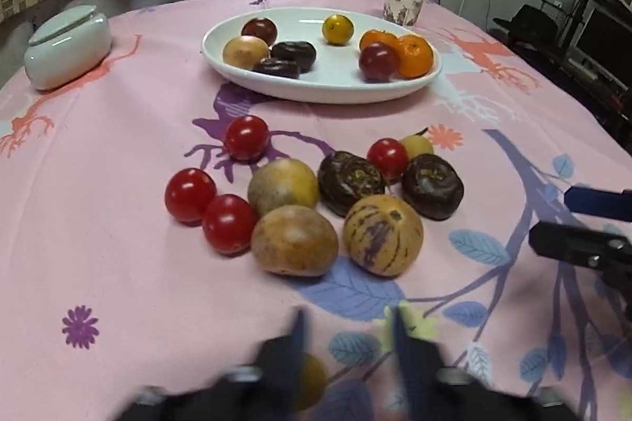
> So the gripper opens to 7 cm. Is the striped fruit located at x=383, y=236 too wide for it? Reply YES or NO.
NO.
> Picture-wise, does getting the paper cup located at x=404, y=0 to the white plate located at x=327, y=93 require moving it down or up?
Down.
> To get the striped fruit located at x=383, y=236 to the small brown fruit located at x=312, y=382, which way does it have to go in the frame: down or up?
Down.
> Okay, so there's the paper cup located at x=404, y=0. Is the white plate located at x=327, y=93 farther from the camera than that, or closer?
Closer.
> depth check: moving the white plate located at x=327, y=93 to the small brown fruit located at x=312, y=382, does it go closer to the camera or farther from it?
Closer.
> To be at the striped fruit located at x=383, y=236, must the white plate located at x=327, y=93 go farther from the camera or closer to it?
Closer.
